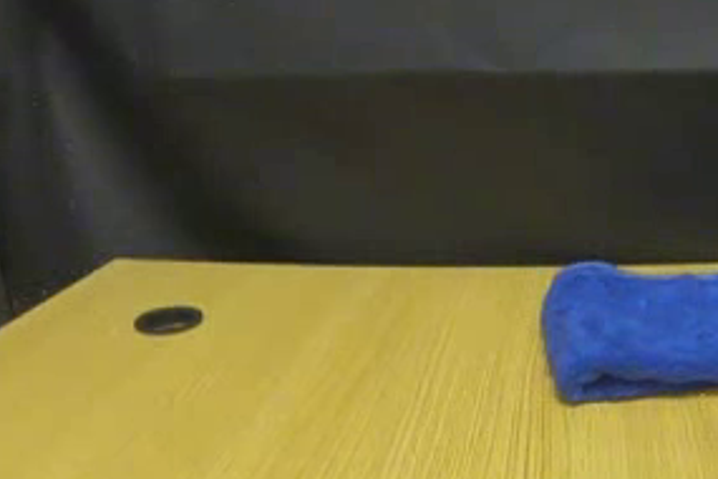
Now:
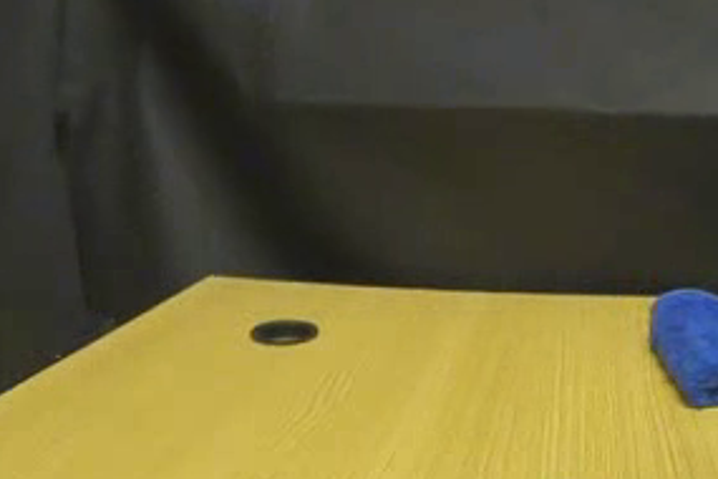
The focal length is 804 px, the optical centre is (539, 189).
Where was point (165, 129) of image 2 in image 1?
[69, 112]
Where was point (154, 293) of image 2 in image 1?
[60, 279]
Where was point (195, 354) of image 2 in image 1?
[76, 347]
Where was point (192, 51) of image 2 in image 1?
[88, 31]
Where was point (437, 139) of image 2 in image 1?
[329, 109]
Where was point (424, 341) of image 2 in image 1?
[308, 326]
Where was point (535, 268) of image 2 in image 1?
[439, 240]
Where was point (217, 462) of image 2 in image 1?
[65, 466]
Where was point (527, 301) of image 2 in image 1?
[430, 276]
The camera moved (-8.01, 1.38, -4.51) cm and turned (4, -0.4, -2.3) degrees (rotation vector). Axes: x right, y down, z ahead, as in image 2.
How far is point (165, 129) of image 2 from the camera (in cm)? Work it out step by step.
In image 1: (69, 112)
Lens distortion: too large to triangulate
Depth ≈ 76.6 cm
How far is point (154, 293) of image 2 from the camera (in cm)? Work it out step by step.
In image 1: (60, 279)
Lens distortion: too large to triangulate
Depth ≈ 79.9 cm
